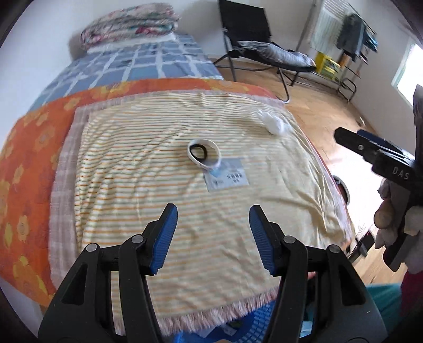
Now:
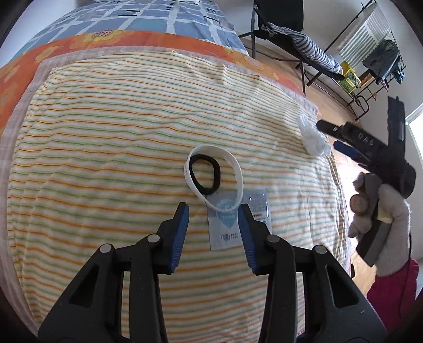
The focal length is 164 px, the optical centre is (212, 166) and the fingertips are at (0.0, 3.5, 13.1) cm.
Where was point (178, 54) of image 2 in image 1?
[171, 93]
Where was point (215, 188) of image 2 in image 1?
[205, 158]
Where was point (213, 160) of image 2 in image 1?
[202, 146]
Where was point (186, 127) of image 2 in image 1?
[185, 133]
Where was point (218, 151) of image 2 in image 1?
[204, 141]
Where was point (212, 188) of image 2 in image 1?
[204, 158]
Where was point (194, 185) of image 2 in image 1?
[194, 158]
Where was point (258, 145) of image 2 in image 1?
[231, 135]
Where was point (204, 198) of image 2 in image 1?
[199, 163]
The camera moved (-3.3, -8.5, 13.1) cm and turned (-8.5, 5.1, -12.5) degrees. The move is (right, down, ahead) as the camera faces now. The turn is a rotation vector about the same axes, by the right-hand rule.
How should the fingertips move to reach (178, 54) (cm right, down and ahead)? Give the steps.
Match in image 1: (171, 93)
Lens distortion: too large to triangulate
Depth by eye ≈ 21.7 cm
Right of the camera ≈ -5.5 cm
Down from the camera ≈ -18.5 cm
From the fingertips = (right, down, depth) - fingertips = (-5.5, -18.5, 21.7) - (0.0, 3.5, 13.1) = (-5.5, -22.0, 8.6) cm
Between the fingers? no
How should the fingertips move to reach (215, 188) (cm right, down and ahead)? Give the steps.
Match in image 1: (205, 158)
Lens distortion: small
Corrected for the turn = (205, 158) rotated by (8.5, -5.1, 12.5) degrees = (195, 130)
Shift in y = 130 - 188 = -58 px
Pixels from centre = 130 - 166 = -36 px
Depth = (focal length × move down - pixels from centre × move ahead) / shift = (164 × (-8.5) - (-36) × 13.1) / (-58) = (-1394 - (-471.6)) / (-58) = -922.4 / (-58) = 15.9 cm
Right of the camera = (x - centre x) × depth / focal length = (215 - 212) × 15.9 / 164 = 0.3 cm
Down from the camera = (y - centre y) × depth / focal length = (188 - 166) × 15.9 / 164 = 2.1 cm
From the fingertips = (right, down, depth) - fingertips = (0.3, 2.1, 15.9) - (0.0, 3.5, 13.1) = (0.3, -1.4, 2.8) cm
Between the fingers? no
